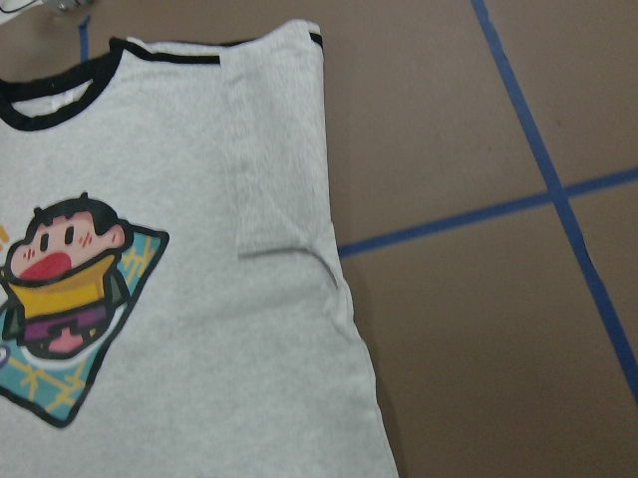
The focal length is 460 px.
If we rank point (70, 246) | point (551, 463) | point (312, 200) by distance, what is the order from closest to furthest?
point (551, 463) < point (312, 200) < point (70, 246)

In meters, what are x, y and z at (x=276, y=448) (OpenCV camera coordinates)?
(-0.031, 0.151, 0.329)

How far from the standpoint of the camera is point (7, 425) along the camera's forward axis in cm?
38.7

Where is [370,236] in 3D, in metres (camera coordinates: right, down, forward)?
(0.039, -0.001, 0.363)

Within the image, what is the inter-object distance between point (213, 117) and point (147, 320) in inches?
7.70

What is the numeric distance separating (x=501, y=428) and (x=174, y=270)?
0.907 ft

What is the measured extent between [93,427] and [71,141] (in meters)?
0.280

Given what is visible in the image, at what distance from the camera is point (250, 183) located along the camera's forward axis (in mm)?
401

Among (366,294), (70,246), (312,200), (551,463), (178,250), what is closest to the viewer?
(551,463)

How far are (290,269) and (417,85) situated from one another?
0.625ft

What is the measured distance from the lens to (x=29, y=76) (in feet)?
1.702

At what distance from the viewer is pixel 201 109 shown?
0.444 metres

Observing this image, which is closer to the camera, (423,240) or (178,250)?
(423,240)

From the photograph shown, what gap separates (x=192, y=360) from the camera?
0.364 meters

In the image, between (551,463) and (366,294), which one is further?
(366,294)

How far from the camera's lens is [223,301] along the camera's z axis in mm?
373

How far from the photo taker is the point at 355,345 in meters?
0.338

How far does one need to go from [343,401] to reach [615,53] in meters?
0.339

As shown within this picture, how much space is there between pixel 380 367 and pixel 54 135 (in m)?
0.404

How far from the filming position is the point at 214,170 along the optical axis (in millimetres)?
416

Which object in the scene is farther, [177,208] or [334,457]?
[177,208]

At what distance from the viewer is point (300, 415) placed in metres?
0.333

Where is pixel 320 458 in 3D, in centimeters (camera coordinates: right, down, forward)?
(0.0, 15.4, 32.1)
